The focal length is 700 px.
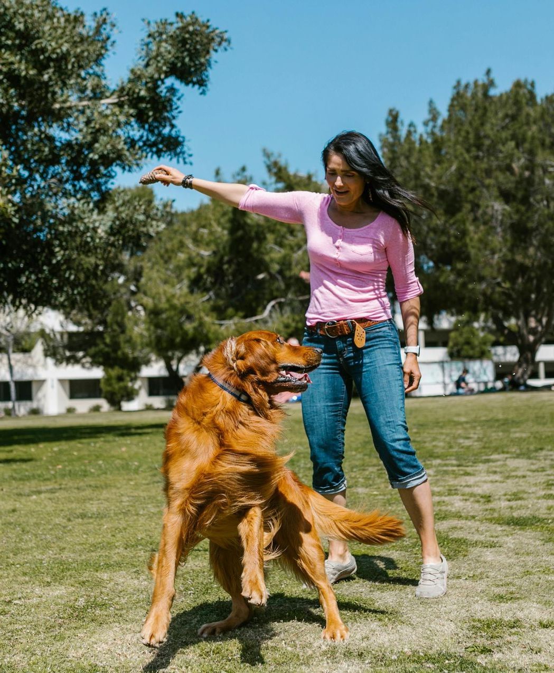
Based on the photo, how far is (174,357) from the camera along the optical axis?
36844 mm

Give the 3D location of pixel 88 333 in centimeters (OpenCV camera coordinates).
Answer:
(-1289, -22, 4794)

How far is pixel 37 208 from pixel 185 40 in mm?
5623

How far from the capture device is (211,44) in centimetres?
1731

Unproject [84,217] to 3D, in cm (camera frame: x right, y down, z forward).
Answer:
(-427, -264, 1551)

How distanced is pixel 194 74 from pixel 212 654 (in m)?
16.4

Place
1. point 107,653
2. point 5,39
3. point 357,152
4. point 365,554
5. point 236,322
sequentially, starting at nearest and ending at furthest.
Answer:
point 107,653, point 357,152, point 365,554, point 5,39, point 236,322

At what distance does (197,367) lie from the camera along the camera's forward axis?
3.69 metres

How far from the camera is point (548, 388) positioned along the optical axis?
1610 inches

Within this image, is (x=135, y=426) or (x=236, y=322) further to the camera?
(x=236, y=322)

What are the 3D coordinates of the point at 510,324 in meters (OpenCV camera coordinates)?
(15.73, -0.82, 47.09)

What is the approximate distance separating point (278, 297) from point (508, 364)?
29972 mm

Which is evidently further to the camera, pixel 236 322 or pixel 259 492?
pixel 236 322

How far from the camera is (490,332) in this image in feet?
178

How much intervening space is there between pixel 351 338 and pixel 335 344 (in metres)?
0.12

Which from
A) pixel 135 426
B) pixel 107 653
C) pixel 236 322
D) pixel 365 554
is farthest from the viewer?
pixel 236 322

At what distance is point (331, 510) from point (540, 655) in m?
1.26

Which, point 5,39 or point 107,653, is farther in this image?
point 5,39

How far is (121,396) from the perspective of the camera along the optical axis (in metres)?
47.7

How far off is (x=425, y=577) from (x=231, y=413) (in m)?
1.53

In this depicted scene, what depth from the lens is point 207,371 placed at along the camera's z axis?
364 centimetres

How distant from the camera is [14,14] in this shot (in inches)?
596

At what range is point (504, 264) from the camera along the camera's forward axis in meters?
32.8
